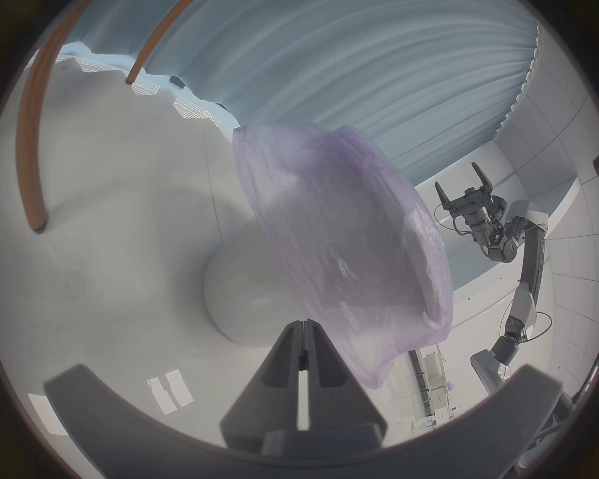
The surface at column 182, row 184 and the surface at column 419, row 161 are 188.2 centimetres apart.
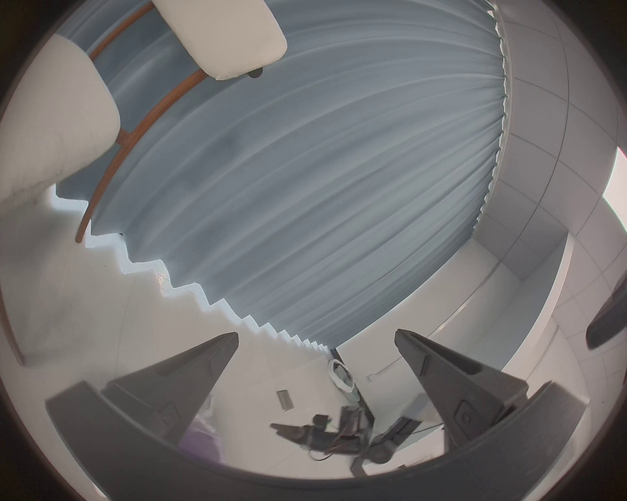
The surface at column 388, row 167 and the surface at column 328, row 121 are 40.0 centimetres apart.
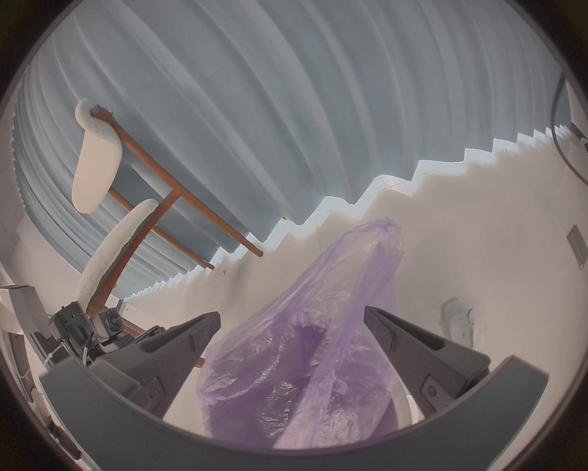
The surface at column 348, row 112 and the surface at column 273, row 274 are 56.0 centimetres apart.
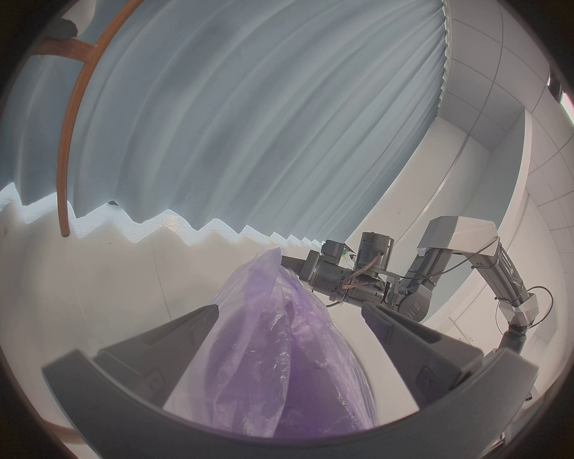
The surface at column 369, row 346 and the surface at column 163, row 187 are 104.0 centimetres apart.
